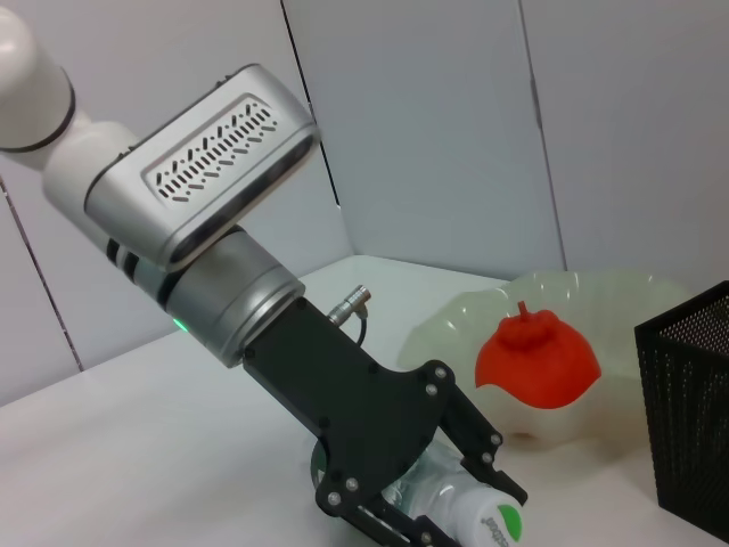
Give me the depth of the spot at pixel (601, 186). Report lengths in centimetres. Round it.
The depth is 63 cm.
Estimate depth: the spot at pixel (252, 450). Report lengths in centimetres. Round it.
It's 56 cm away.
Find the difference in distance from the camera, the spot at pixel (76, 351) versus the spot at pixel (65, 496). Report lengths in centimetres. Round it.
Estimated 28 cm.
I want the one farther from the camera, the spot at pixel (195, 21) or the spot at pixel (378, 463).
The spot at pixel (195, 21) is further.
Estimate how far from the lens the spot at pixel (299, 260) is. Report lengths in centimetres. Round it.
Roughly 99 cm from the viewpoint.
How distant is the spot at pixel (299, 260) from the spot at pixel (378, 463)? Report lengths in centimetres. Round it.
About 70 cm, straight-line.
